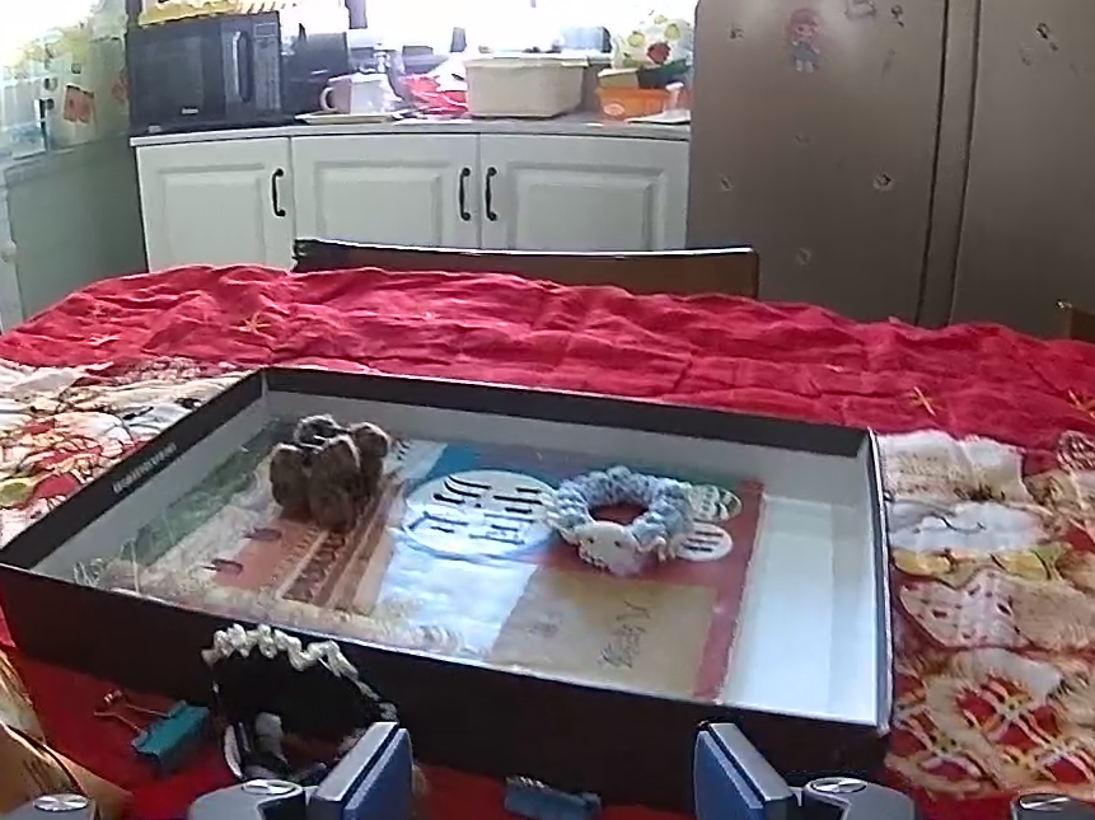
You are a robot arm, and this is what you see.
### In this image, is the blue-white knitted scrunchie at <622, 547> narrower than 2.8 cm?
No

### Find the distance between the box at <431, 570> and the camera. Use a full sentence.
The z-distance from the camera to the box at <431, 570> is 37.4 cm.

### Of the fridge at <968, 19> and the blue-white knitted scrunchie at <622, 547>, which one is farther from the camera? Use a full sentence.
Between the blue-white knitted scrunchie at <622, 547> and the fridge at <968, 19>, the object deeper in the scene is the fridge.

